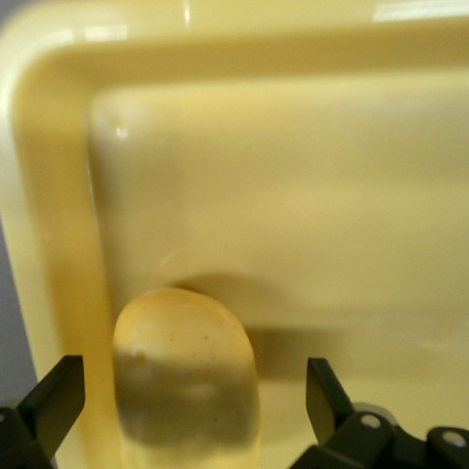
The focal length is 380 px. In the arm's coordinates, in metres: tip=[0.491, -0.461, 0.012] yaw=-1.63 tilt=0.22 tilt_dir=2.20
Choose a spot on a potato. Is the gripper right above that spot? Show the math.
Potato: pixel (187, 377)
Going straight down, the gripper lands at: (196, 381)
Error right in the image ≈ 0.001 m
Error up in the image ≈ 0.014 m
Image right, in the arm's axes = (cos(yaw), sin(yaw)) = (cos(-1.63), sin(-1.63)) = (-0.059, -0.998)
Image up, in the arm's axes = (-sin(yaw), cos(yaw)) = (0.998, -0.059)
Move = error right × image right + error up × image up = 0.001 × (-0.059, -0.998) + 0.014 × (0.998, -0.059) = (0.014, -0.002) m
Goal = tip + move = (0.491, -0.461) + (0.014, -0.002) = (0.505, -0.463) m
Distance to move = √(0.014² + (-0.002)²) = 0.014 m
Lined up (within 0.02 m)? 0.014 < 0.02, so yes
